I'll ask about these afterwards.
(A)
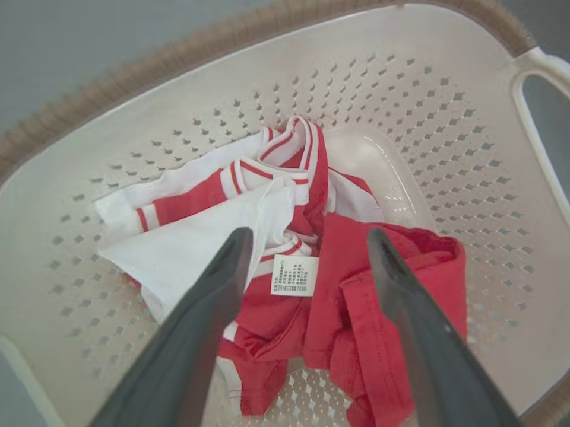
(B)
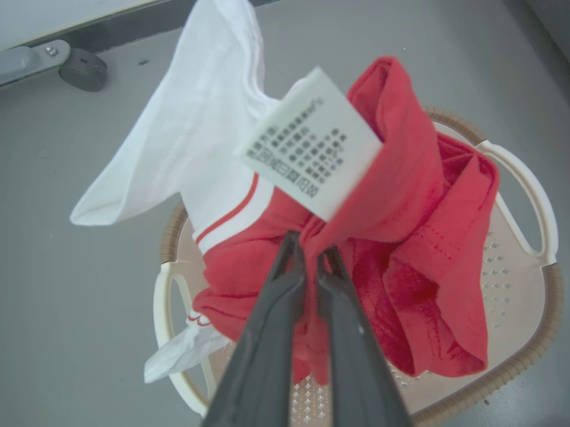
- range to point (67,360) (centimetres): 37.3
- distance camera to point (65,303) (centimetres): 39.3
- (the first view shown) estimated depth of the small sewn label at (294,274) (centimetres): 19.8
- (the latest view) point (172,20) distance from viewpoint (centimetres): 49.1
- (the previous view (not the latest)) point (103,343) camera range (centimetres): 20.2
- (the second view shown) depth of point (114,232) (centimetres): 41.7
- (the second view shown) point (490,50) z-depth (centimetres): 46.1
